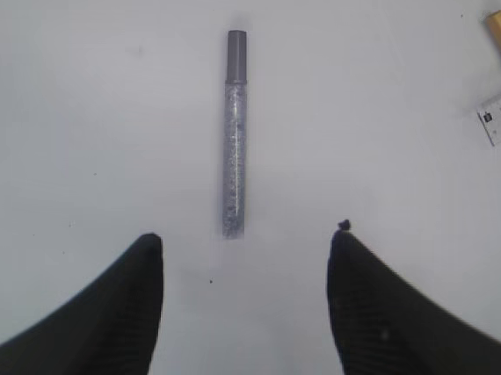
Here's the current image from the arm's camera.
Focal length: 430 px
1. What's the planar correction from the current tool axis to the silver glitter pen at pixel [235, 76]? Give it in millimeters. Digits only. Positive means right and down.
(-5, -23)
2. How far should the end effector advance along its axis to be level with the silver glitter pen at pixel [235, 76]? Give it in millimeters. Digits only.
163
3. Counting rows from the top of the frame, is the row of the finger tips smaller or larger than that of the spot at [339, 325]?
smaller
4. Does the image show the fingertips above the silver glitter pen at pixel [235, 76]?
no
